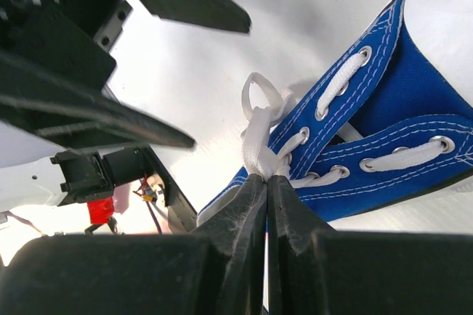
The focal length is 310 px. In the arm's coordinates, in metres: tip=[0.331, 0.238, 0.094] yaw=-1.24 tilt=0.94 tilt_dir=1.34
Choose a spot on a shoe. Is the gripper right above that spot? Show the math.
Shoe: pixel (445, 102)
Where the gripper would land: (297, 164)
Gap right in the image ≈ 0.053 m
Gap up in the image ≈ 0.041 m
Image right, in the arm's axes = (cos(yaw), sin(yaw)) = (cos(-1.24), sin(-1.24)) = (0.325, -0.946)
Image up, in the arm's axes = (-sin(yaw), cos(yaw)) = (0.946, 0.325)
Move = gap right × image right + gap up × image up = 0.053 × (0.325, -0.946) + 0.041 × (0.946, 0.325) = (0.056, -0.037) m
Target = tip + move = (0.331, 0.238) + (0.056, -0.037) = (0.387, 0.201) m
Length of the move = √(0.056² + (-0.037)²) = 0.067 m
Lined up (within 0.02 m)? 0.067 ≥ 0.02, so no
